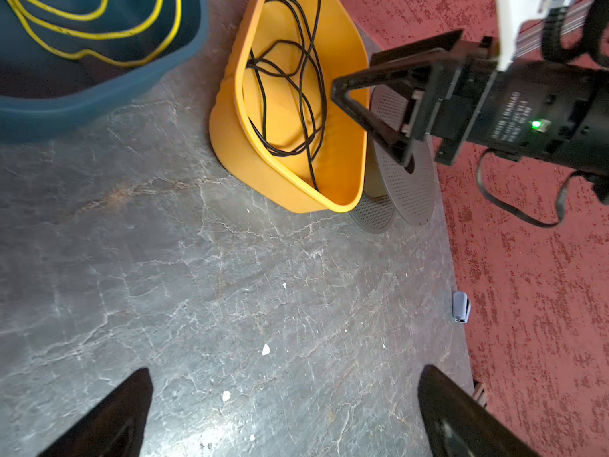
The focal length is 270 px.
Report the depth value at the point at 165,368. (in cm) -> 18.2
Which would the camera see as farther away: the point at 338,331 or the point at 196,55? -> point at 338,331
Depth estimate for the point at 556,183, please. (in cm) -> 62.6
Quick check: how far is the point at 338,331 from the point at 104,314 (cm)? -> 24.3
How far does the camera sit from the point at 502,115 (cm)? -> 19.1
